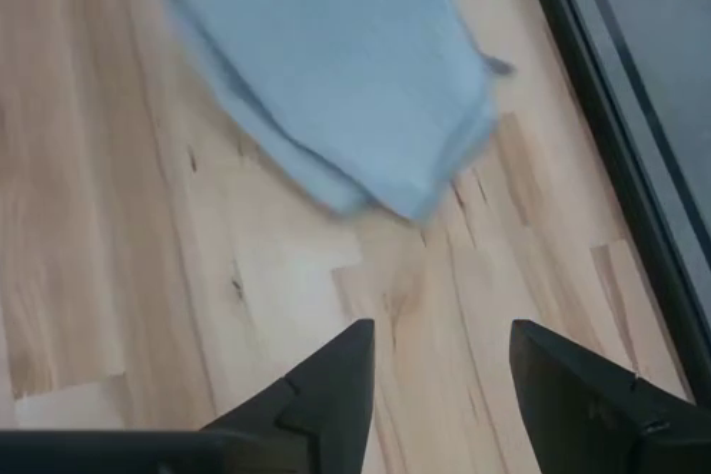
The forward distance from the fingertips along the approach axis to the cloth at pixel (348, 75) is 9.4in.
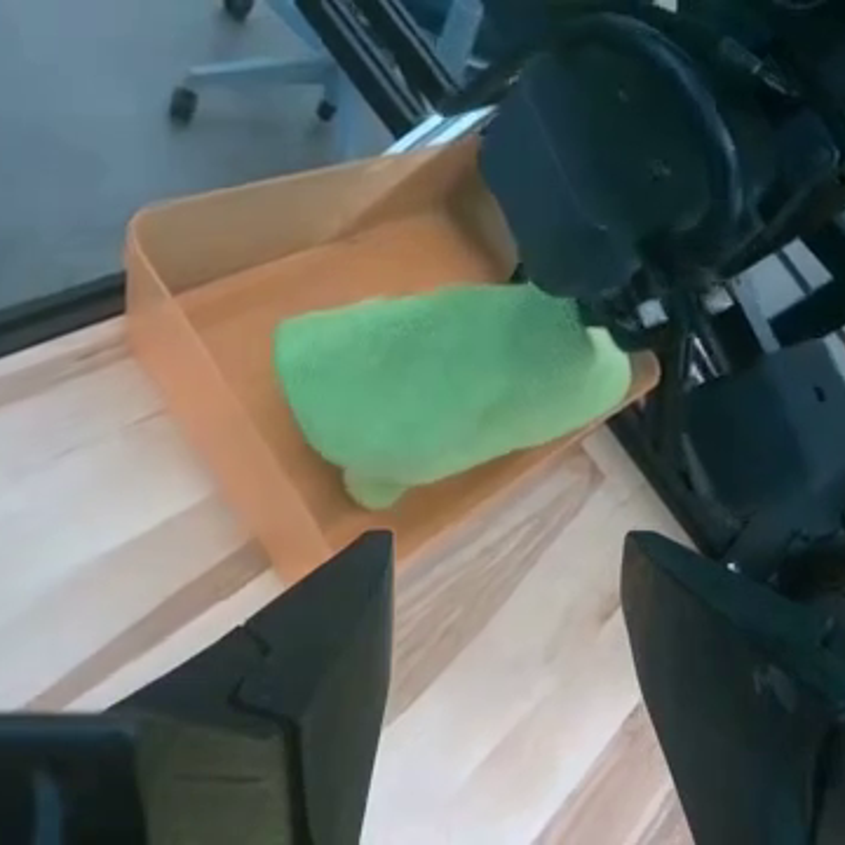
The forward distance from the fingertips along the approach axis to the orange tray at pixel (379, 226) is 15.7in.
